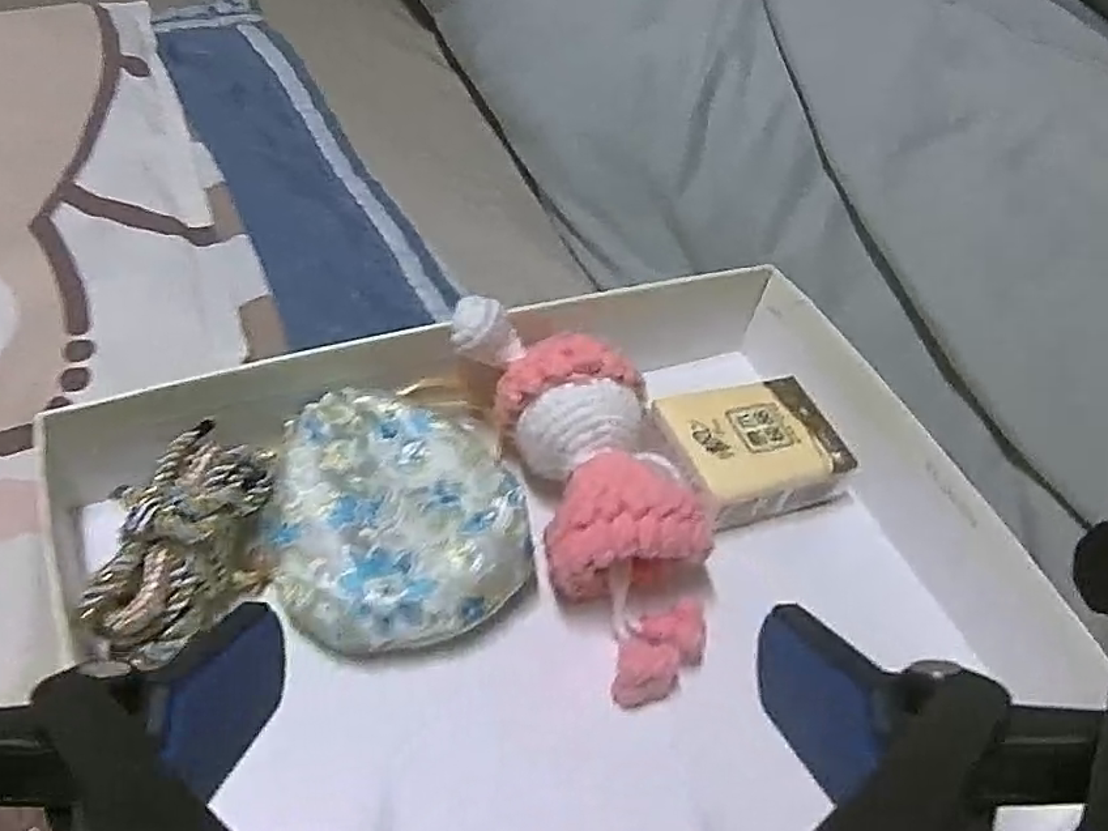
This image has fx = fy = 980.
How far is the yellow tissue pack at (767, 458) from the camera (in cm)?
40.6
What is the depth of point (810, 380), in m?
0.419
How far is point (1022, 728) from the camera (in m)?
0.086
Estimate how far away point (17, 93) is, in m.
0.470
